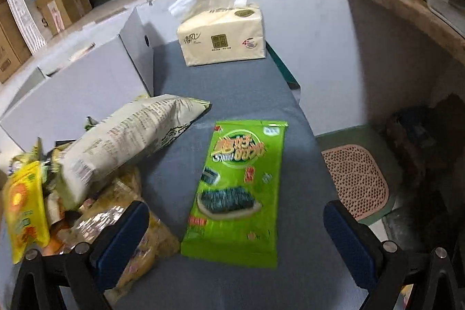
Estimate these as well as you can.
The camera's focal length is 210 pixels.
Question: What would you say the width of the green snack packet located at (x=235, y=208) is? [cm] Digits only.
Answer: 6.9

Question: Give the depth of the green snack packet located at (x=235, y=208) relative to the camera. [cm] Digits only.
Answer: 16.4

